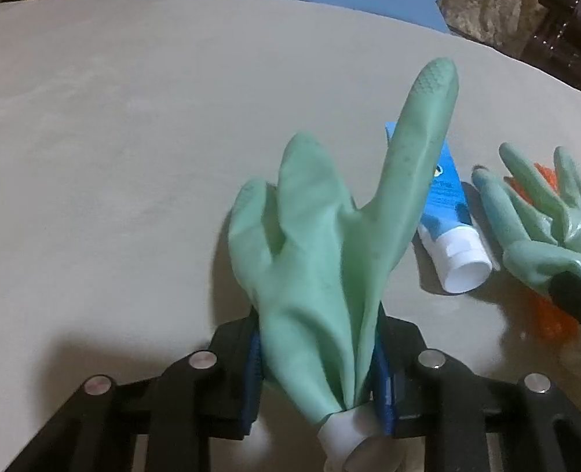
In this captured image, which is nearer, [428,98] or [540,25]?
[428,98]

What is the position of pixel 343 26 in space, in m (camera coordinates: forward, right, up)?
(0.335, 0.056, 0.228)

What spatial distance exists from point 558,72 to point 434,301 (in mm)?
1243

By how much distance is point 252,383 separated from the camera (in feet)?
0.269

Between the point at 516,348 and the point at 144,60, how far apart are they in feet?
1.135

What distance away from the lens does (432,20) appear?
1.335 ft

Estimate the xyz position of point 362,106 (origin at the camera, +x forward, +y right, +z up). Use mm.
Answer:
(253, 54, 98)

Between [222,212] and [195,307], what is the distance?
55 millimetres

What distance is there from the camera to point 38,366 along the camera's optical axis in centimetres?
12.6

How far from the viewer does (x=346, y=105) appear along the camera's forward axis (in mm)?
251

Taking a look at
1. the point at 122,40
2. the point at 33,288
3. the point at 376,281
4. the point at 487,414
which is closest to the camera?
the point at 487,414

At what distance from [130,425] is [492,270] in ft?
0.628

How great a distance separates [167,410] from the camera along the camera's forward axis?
64 millimetres

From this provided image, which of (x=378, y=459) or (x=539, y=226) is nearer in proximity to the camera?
(x=378, y=459)

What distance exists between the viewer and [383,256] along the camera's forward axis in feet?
0.294

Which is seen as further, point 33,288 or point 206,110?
point 206,110

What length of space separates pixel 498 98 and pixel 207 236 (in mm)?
307

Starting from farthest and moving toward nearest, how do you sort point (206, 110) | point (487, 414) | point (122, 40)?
point (122, 40) → point (206, 110) → point (487, 414)

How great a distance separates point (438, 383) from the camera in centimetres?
7.1

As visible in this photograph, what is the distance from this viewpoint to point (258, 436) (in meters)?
0.127

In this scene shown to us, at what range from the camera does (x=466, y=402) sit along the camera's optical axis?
63 millimetres

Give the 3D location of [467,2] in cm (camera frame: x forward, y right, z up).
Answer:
(153.8, 101.5, 134.2)

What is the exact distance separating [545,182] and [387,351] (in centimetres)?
16.3
